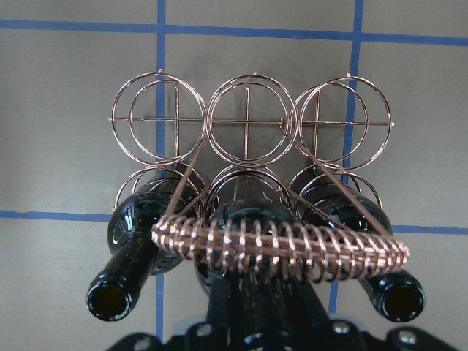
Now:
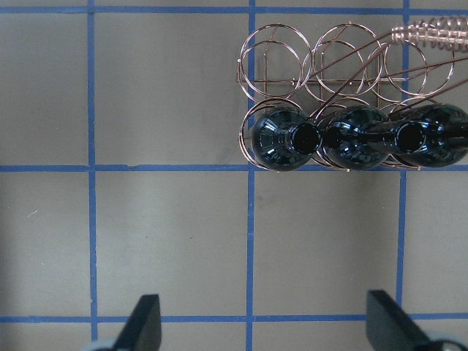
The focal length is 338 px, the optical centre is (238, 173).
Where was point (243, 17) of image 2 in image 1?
[151, 39]
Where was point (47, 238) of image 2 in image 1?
out of view
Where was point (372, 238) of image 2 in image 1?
hidden
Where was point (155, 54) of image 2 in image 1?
[43, 81]
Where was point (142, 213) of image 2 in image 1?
[36, 265]
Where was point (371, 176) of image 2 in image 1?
hidden
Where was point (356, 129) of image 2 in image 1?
hidden
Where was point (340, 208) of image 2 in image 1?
hidden
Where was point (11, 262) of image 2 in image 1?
out of view
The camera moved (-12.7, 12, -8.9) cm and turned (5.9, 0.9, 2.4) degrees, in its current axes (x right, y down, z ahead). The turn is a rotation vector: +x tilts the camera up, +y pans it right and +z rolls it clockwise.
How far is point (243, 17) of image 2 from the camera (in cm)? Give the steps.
Match in image 1: (151, 39)
Lens distortion: small
Corrected for the turn = (151, 39) rotated by (-5.9, -0.9, -2.4) degrees = (144, 81)
Shift in x = 144 - 243 = -99 px
Pixels from centre = 144 - 238 = -94 px
Depth = (focal length * move right - pixels from centre * move ahead) / shift = (338 * (-12.7) - (-94) * (-8.9)) / (-99) = (-4292.6 - 836.6) / (-99) = -5129.2 / (-99) = 51.8 cm
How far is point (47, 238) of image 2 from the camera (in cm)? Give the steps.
Match in image 1: out of view, so can't triangulate
Depth by eye ~ 52.4 cm
